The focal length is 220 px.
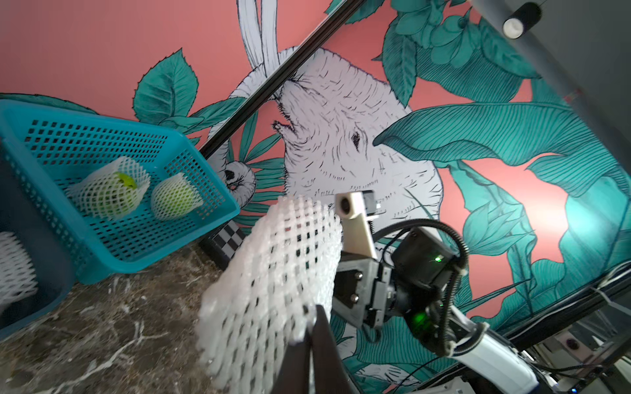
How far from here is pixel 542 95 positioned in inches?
23.02

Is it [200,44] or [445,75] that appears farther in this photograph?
[445,75]

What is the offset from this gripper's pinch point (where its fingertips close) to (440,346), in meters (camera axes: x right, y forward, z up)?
(0.166, 0.186, -0.135)

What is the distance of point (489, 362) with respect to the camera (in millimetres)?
327

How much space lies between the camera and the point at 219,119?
2.427 ft

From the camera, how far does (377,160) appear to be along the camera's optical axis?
0.692 metres

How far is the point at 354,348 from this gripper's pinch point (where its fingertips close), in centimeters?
78.9

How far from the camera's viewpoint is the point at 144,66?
1.492ft

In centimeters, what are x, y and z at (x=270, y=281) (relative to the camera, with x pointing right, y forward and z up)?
(-1.7, 9.7, -3.7)

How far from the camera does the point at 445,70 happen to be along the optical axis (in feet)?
2.095

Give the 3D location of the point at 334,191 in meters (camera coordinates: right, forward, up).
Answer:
(0.081, 0.725, -0.001)

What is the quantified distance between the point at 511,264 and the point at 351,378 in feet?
1.943

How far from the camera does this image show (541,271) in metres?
0.612

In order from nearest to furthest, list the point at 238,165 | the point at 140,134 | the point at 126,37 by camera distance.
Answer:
the point at 126,37
the point at 140,134
the point at 238,165

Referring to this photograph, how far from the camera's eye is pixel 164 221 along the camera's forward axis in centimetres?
49.9

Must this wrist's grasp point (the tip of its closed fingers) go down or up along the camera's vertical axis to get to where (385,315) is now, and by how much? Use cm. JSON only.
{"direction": "down", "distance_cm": 9.9}

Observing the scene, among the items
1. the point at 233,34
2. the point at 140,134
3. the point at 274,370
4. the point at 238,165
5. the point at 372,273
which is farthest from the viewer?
the point at 238,165

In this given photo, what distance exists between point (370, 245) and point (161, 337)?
0.362m

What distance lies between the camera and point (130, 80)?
1.504 ft

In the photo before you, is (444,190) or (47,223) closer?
(47,223)

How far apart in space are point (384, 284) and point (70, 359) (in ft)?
1.251

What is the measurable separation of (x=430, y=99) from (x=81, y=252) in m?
0.815

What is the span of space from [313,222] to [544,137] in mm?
796

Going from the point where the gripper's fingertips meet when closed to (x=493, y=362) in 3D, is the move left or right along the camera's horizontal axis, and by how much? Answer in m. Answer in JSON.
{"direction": "right", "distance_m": 0.272}

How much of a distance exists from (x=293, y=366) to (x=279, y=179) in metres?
0.716

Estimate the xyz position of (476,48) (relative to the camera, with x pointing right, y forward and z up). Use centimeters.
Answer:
(46.6, 61.9, 37.5)

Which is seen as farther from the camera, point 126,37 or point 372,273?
point 126,37
